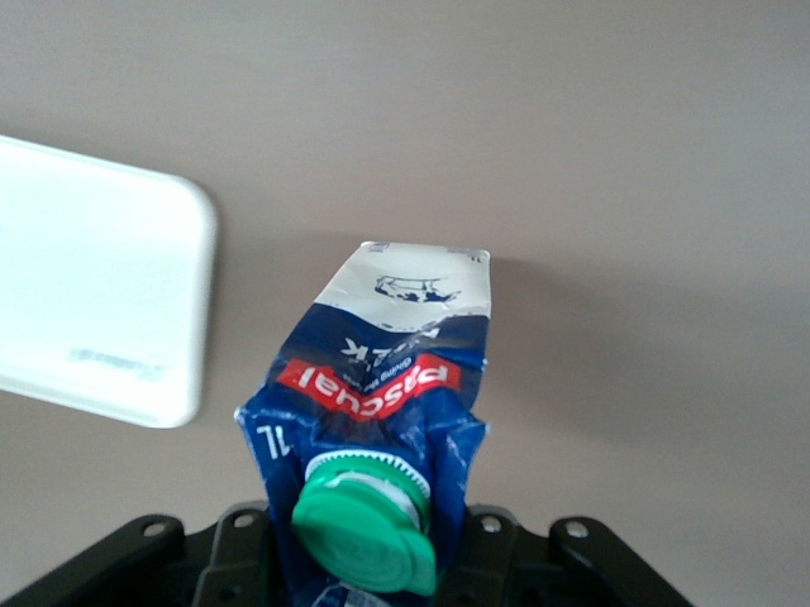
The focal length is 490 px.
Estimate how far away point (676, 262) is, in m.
0.348
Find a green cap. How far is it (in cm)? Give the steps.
Pixel: (363, 534)
Edge pixels: (291, 518), (427, 528)
Size in the image = √((427 − 291)² + (528 − 518)²) = 136 px
Real size ≈ 3.2 cm
Depth = focal length × real size ÷ size in the image = 490 × 3.2 ÷ 136 = 11.5 cm
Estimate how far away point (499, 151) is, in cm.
33.9
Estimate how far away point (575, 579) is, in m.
0.100
